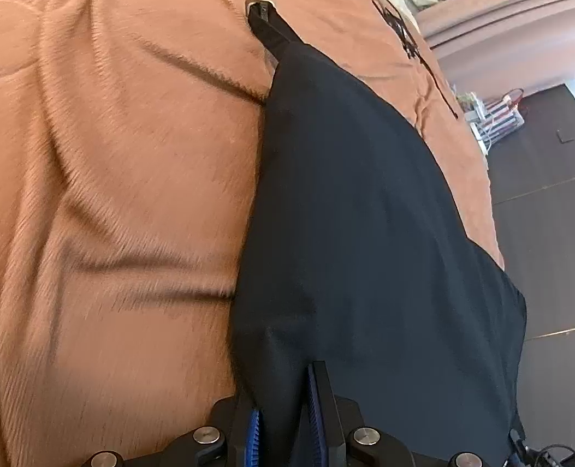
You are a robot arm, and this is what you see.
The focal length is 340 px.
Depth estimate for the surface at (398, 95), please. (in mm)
351 millimeters
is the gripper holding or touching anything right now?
It looks to be at or against the dark cloth at the bottom of the view, but a firm grip isn't clear.
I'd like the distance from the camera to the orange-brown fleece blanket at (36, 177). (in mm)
71 millimeters
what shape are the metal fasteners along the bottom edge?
round
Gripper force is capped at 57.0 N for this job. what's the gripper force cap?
57.0 N
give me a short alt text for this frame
Dark cloth lying on an orange-brown fleece
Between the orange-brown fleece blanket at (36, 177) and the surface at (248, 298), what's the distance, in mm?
76 millimeters
